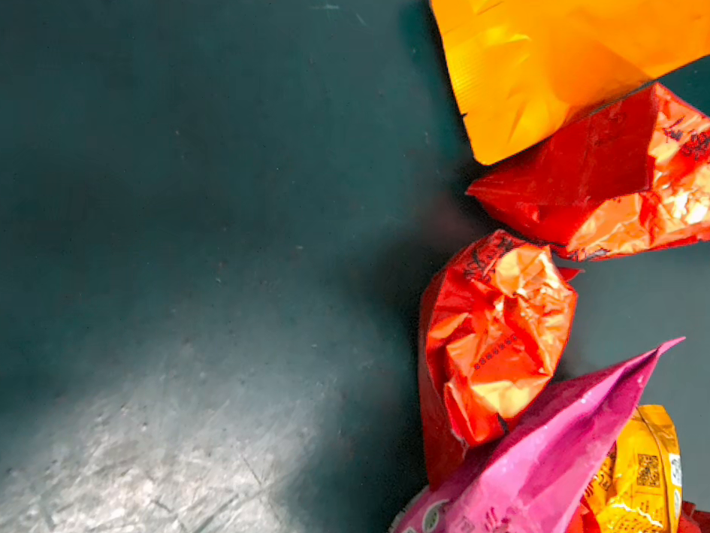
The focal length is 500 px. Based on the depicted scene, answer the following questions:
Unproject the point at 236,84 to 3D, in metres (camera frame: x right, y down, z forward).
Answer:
(-0.032, -0.045, 0.139)

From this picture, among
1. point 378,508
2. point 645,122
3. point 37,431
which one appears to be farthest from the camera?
point 378,508

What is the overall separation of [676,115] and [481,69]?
6.3 centimetres

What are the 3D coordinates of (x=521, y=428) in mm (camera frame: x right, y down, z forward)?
(53, 49, 159)

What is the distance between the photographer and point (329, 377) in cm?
16.2

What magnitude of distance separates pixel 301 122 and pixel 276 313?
5.3 cm

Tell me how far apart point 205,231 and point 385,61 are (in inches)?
2.94

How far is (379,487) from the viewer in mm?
176

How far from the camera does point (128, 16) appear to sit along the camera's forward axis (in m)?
0.12

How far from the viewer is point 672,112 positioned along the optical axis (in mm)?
164

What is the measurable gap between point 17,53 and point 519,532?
0.571 ft

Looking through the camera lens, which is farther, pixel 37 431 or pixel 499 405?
pixel 499 405

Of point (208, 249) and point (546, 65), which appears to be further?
point (546, 65)

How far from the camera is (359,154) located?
160mm

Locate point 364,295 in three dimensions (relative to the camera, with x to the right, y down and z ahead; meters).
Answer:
(0.003, 0.009, 0.165)

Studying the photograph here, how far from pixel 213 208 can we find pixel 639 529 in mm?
210

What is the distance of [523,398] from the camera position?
0.528 feet

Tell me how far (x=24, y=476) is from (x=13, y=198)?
0.209ft

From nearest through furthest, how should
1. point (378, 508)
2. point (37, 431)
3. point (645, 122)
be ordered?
point (37, 431)
point (645, 122)
point (378, 508)

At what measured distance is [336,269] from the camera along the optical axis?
0.522 ft

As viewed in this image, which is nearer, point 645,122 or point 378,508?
point 645,122

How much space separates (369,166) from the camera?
0.530ft

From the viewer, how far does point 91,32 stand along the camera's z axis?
0.12 m
